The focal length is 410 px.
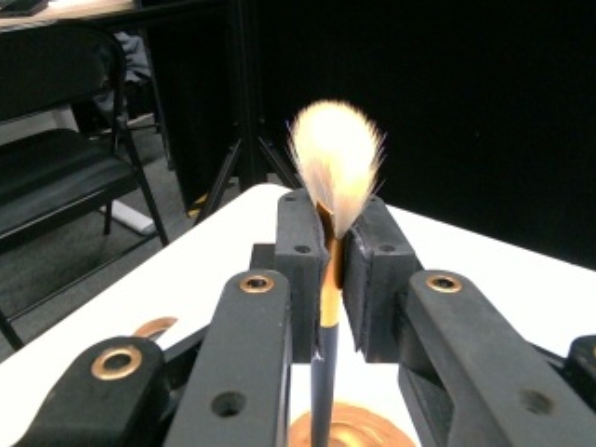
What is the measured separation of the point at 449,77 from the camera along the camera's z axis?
38.74 inches

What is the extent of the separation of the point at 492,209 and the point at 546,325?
0.848m

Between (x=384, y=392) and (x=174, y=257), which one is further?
(x=174, y=257)

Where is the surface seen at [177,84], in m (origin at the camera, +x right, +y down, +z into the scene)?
(-0.374, -0.432, 1.258)

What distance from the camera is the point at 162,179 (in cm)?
181.8

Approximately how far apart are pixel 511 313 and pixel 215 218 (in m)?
0.311

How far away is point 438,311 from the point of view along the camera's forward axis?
0.067m

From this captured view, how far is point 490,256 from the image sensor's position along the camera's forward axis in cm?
38.1

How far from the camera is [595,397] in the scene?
56mm

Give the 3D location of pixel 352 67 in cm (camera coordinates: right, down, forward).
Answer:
(15.4, -43.7, 113.4)

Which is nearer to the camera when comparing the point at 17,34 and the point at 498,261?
the point at 498,261

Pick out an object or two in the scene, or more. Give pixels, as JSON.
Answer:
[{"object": "makeup brush", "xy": [334, 177]}]

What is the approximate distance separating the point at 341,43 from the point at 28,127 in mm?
984

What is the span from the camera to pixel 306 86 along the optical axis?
50.10 inches

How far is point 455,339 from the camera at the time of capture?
0.061m

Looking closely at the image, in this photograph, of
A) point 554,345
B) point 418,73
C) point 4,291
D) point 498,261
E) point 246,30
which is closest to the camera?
point 554,345

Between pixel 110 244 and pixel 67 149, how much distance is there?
1.497 ft

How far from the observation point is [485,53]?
2.990 feet
